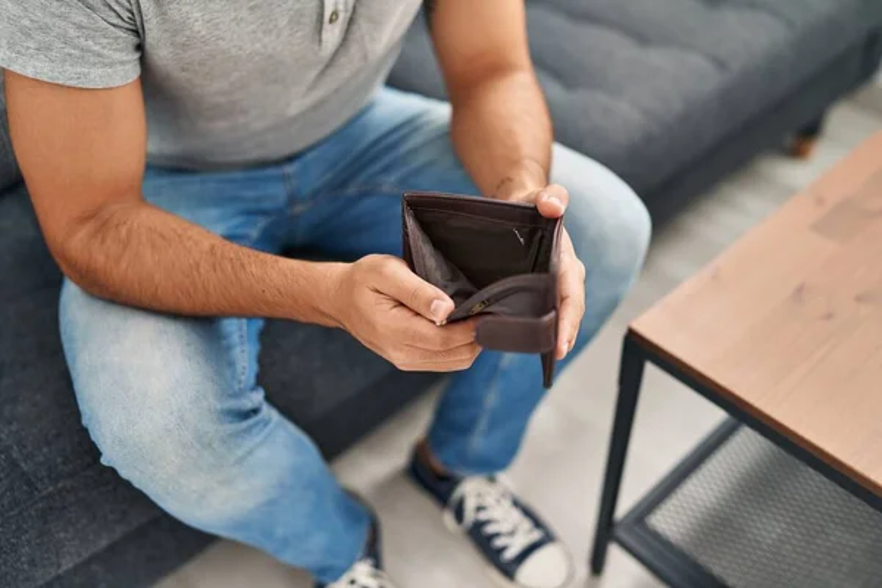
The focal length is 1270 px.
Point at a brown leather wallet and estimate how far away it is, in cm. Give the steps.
Pixel: (490, 266)
Edges: (422, 193), (556, 340)
Span in pixels = sqrt((556 - 422)^2 + (340 - 193)^2) = 199 px
Actual span ≈ 13.9 cm
Depth = focal length * actual span / span in pixels = 1270 * 13.9 / 199 = 88.7 cm
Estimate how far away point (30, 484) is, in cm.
102.9
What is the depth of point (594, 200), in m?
1.142
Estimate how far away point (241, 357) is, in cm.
106.0
